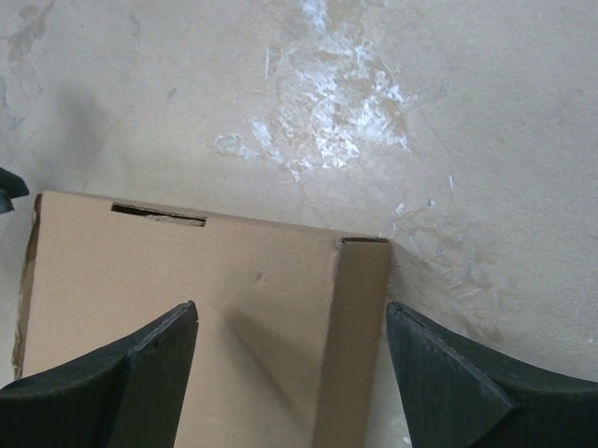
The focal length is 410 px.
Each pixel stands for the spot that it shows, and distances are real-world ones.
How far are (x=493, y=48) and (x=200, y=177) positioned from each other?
0.559ft

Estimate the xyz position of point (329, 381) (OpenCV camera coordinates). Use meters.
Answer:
(0.011, 0.057, 0.147)

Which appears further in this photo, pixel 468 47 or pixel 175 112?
pixel 175 112

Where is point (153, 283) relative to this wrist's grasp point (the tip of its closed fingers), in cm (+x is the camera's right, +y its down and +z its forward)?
(-6.2, -0.2, 3.2)

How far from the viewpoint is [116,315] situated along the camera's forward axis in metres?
0.19

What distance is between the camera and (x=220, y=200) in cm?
24.2

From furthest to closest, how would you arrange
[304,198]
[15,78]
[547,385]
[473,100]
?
[15,78] → [304,198] → [473,100] → [547,385]

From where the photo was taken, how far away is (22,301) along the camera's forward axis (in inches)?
9.00

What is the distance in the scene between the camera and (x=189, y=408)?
16.7 centimetres

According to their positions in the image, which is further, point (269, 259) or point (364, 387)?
point (364, 387)

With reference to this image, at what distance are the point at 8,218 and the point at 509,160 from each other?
39.1cm

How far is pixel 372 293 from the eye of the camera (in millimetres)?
175

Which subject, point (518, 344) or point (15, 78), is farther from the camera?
point (15, 78)

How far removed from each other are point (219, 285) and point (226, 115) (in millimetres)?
121

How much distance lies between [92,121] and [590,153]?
0.31 meters

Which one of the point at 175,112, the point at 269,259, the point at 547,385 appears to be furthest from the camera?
the point at 175,112

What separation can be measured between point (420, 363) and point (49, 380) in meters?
0.09

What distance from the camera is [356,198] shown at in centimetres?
20.3

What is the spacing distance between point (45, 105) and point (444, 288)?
340 millimetres

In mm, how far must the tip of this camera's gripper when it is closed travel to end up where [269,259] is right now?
18

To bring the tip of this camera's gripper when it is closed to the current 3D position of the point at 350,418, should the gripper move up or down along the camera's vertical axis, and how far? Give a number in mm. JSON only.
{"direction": "down", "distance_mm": 55}

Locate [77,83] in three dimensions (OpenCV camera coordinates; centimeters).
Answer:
(-17.3, -11.0, 31.5)

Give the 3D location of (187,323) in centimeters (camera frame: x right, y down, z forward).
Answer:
(-3.7, 3.3, 13.3)

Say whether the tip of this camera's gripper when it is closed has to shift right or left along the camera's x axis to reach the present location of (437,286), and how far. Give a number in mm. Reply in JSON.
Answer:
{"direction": "right", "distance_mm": 65}

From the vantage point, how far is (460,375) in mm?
83

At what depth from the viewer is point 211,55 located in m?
0.25

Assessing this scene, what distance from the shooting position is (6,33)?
1.214 ft
